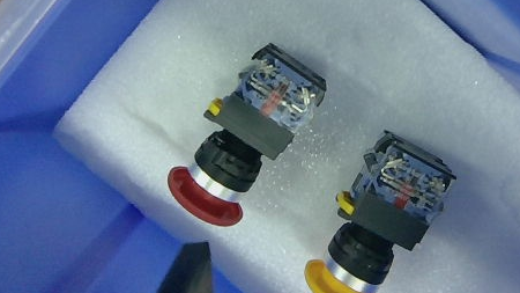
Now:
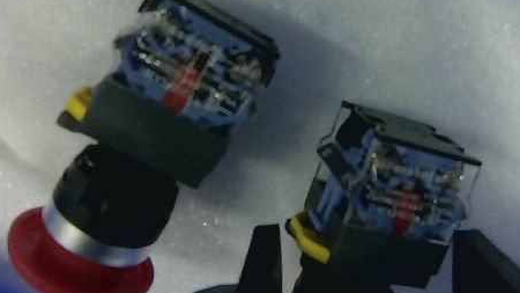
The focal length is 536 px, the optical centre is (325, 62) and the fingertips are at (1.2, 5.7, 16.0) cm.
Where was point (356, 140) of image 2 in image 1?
[383, 149]
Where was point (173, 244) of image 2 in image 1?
[254, 201]
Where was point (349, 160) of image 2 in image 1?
[378, 160]
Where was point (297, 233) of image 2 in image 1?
[339, 199]
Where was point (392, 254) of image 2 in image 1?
[393, 221]
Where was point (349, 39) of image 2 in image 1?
[372, 83]
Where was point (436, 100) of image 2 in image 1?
[426, 126]
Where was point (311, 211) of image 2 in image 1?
[352, 190]
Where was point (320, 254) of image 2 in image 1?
[348, 208]
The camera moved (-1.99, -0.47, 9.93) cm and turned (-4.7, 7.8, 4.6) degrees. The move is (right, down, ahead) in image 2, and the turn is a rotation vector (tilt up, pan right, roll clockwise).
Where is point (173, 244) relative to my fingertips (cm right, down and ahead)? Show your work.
Same point in image 1: (254, 201)
Lens distortion: small
Without the rotation = (254, 201) rotated by (4.7, -7.8, -4.6) degrees = (190, 166)
Disparity in y = 166 − 244 = -78 px
Pixels from centre = 166 − 62 = 104 px
Depth = (focal length × move down − pixels from centre × move ahead) / disparity = (536 × (-0.47) − 104 × 9.93) / (-78) = (-251.92 − 1032.72) / (-78) = -1284.64 / (-78) = 16.5 cm
Right of the camera = (x − centre x) × depth / focal length = (173 − 325) × 16.5 / 536 = -4.7 cm
Down from the camera = (y − centre y) × depth / focal length = (244 − 62) × 16.5 / 536 = 5.6 cm
From the fingertips = (right, down, depth) − fingertips = (-4.7, 5.6, 16.5) − (1.2, 5.7, 16.0) = (-5.9, -0.1, 0.5) cm
If I closed now, would that point be between the fingertips? no
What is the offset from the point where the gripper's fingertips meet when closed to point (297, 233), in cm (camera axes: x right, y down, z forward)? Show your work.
Same point in image 1: (339, 199)
Lens distortion: small
Without the rotation = (339, 199) rotated by (4.7, -7.8, -4.6) degrees = (275, 155)
Disparity in y = 155 − 233 = -78 px
Pixels from centre = 155 − 62 = 93 px
Depth = (focal length × move down − pixels from centre × move ahead) / disparity = (536 × (-0.47) − 93 × 9.93) / (-78) = (-251.92 − 923.49) / (-78) = -1175.41 / (-78) = 15.1 cm
Right of the camera = (x − centre x) × depth / focal length = (297 − 325) × 15.1 / 536 = -0.8 cm
Down from the camera = (y − centre y) × depth / focal length = (233 − 62) × 15.1 / 536 = 4.8 cm
From the fingertips = (right, down, depth) − fingertips = (-0.8, 4.8, 15.1) − (1.2, 5.7, 16.0) = (-2.0, -0.9, -0.9) cm
If I closed now, would that point be between the fingertips? maybe
